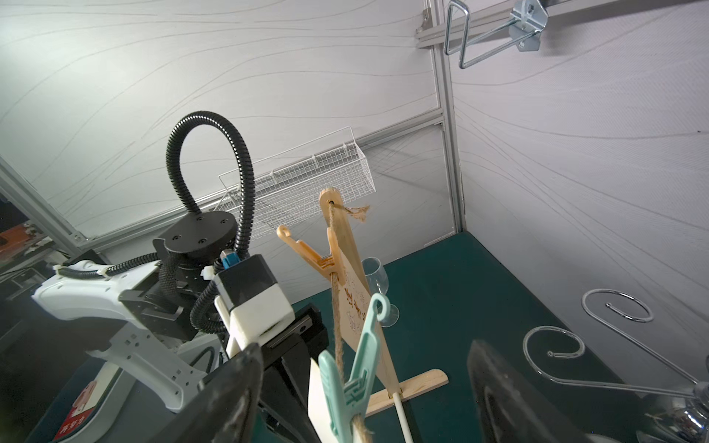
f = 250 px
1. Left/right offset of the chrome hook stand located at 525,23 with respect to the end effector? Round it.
It comes to 20 cm right.
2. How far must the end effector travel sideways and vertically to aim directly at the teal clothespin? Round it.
Roughly 1 cm left and 4 cm down.
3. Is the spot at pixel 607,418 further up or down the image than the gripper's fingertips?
In the image, the spot at pixel 607,418 appears further down.
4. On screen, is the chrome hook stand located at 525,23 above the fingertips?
Yes.
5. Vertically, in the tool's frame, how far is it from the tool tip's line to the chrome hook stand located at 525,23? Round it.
Go 15 cm up.
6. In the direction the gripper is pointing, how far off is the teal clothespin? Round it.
1 cm along the approach axis.
